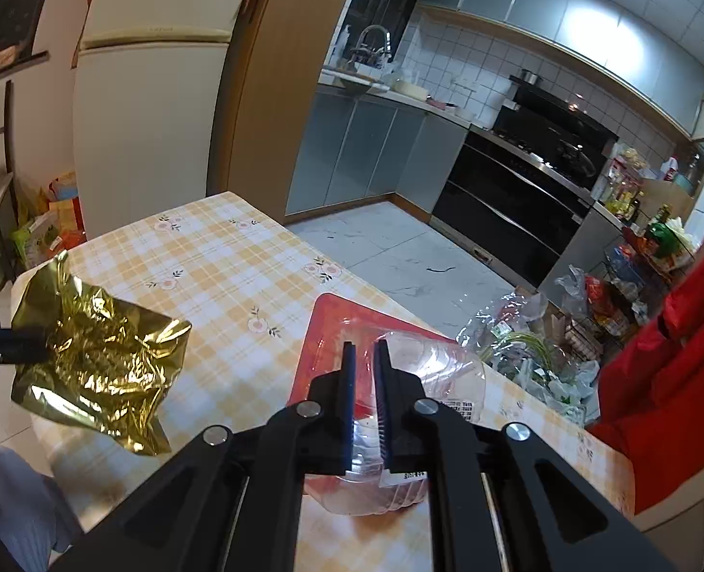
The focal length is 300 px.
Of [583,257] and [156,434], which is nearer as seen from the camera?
[156,434]

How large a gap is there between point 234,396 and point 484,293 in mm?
1597

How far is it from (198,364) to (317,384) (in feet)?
1.010

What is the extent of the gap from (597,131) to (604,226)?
794 millimetres

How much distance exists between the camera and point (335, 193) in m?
1.600

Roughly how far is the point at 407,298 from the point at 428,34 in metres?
2.349

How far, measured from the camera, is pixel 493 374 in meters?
0.464

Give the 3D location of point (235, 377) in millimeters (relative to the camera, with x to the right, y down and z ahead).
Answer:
(-146, 114, 340)

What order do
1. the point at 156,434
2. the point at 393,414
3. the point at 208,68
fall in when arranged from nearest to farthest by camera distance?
the point at 393,414 → the point at 156,434 → the point at 208,68

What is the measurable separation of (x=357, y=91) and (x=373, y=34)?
2.621 ft

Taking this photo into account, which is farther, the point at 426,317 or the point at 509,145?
the point at 509,145

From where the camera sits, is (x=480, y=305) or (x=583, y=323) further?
(x=480, y=305)

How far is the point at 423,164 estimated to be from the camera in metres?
1.881

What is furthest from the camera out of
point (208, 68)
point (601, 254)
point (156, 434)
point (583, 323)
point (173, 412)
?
point (601, 254)

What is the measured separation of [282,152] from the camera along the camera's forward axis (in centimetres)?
101.8

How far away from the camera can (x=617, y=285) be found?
2.813 feet

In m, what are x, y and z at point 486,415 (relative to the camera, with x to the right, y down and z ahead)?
(0.206, 0.203, 0.394)

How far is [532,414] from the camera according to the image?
0.411m

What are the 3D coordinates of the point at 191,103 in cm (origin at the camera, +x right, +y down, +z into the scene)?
(-49.0, -54.2, 66.9)

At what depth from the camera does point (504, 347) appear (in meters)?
1.082

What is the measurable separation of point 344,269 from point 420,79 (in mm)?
2447

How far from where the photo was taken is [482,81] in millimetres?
1794

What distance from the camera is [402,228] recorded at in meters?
1.897
